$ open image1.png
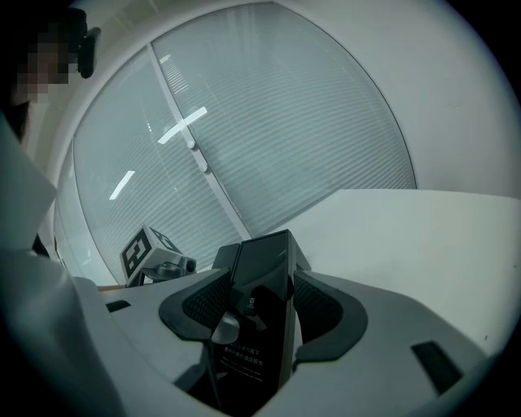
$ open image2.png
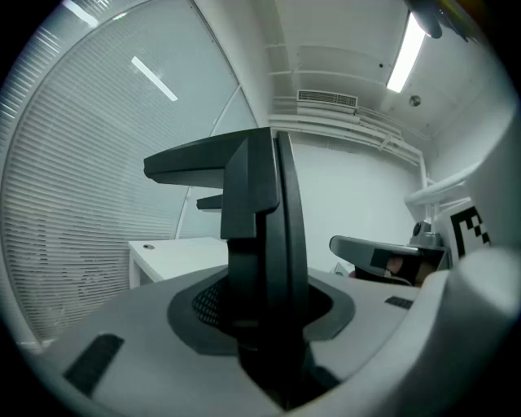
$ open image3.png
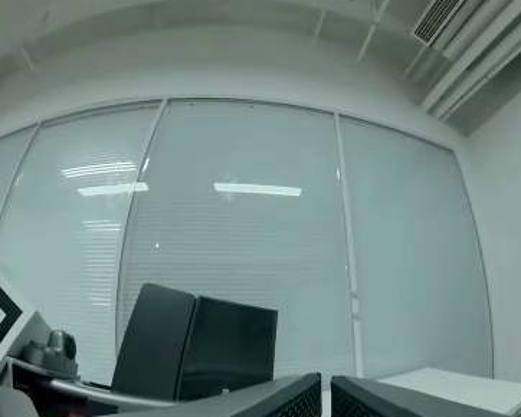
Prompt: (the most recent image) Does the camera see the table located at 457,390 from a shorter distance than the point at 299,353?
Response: yes

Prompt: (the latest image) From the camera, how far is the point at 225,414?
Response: 2.1 inches

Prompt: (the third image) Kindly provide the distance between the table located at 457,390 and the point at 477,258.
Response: 41.9 inches

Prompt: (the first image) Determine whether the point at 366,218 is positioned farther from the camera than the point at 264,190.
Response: no

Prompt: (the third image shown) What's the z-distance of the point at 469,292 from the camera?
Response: 34.6 inches

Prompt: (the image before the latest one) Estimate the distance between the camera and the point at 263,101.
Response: 59.3 inches

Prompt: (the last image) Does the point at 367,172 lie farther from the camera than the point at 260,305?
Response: yes

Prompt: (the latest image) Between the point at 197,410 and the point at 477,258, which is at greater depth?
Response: the point at 477,258

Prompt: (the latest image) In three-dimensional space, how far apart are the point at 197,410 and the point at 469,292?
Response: 63.2 inches

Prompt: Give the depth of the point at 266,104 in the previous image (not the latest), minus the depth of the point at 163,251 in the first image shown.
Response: 58.7 inches

